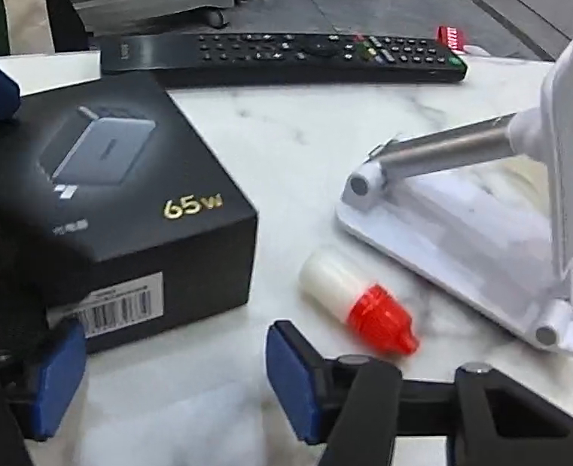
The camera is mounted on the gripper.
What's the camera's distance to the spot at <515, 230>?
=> 24.1 cm
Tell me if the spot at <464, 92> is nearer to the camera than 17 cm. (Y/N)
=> N
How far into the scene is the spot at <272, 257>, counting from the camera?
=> 22.4 cm
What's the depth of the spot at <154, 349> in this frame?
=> 18.6 cm
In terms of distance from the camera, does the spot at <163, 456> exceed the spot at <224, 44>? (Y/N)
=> N
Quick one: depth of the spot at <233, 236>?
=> 17.2 cm
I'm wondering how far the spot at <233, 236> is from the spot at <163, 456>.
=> 7.1 cm
